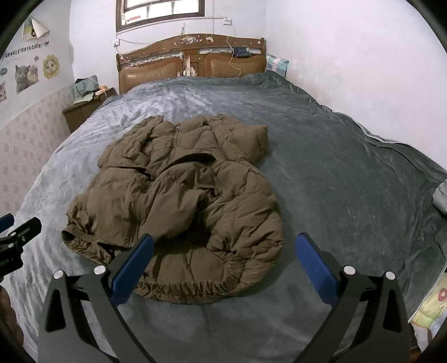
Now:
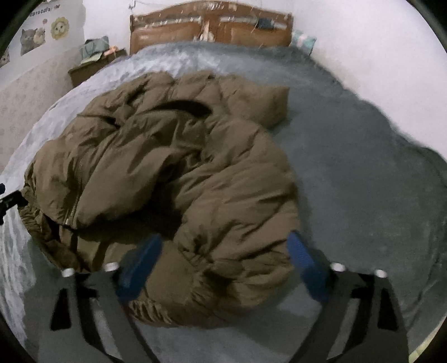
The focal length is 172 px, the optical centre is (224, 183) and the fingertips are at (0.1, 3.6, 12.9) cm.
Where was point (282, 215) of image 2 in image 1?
[269, 220]
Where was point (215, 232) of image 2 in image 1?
[234, 234]
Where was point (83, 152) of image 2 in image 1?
[137, 197]
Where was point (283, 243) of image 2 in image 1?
[272, 233]
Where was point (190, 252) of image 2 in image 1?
[219, 251]
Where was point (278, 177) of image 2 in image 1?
[264, 199]
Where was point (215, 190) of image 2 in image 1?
[230, 212]
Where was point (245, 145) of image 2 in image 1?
[242, 182]
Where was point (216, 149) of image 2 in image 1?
[223, 186]
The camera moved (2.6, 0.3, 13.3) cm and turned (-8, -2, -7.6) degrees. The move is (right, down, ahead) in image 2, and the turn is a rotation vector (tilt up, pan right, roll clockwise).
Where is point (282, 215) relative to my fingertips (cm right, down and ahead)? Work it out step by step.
In image 1: (269, 220)
Lens distortion: small
Without the rotation = (269, 220) rotated by (8, 2, 7.6) degrees = (271, 202)
Disparity in y = 202 − 215 = -13 px
Pixels from centre = 202 − 183 = 19 px
Depth = (focal length × move down − pixels from centre × move ahead) / disparity = (172 × 0.3 − 19 × 13.3) / (-13) = (51.6 − 252.7) / (-13) = -201.1 / (-13) = 15.5 cm
Right of the camera ≈ 5.4 cm
Down from the camera ≈ 3.0 cm
Offset = (right, down, depth) − fingertips = (5.4, 3.0, 15.5) − (0.1, 3.6, 12.9) = (5.3, -0.6, 2.6) cm
If I closed now, would that point be between the fingertips? no
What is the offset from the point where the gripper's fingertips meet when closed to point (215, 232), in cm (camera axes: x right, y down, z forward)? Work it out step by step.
In image 1: (234, 234)
Lens distortion: small
Without the rotation = (234, 234) rotated by (8, 2, 7.6) degrees = (235, 210)
Disparity in y = 210 − 232 = -22 px
Pixels from centre = 210 − 183 = 27 px
Depth = (focal length × move down − pixels from centre × move ahead) / disparity = (172 × 0.3 − 27 × 13.3) / (-22) = (51.6 − 359.1) / (-22) = -307.5 / (-22) = 14.0 cm
Right of the camera = (x − centre x) × depth / focal length = (215 − 224) × 14.0 / 172 = -0.7 cm
Down from the camera = (y − centre y) × depth / focal length = (232 − 183) × 14.0 / 172 = 4.0 cm
Offset = (right, down, depth) − fingertips = (-0.7, 4.0, 14.0) − (0.1, 3.6, 12.9) = (-0.8, 0.4, 1.1) cm
If I closed now, would that point be between the fingertips? maybe
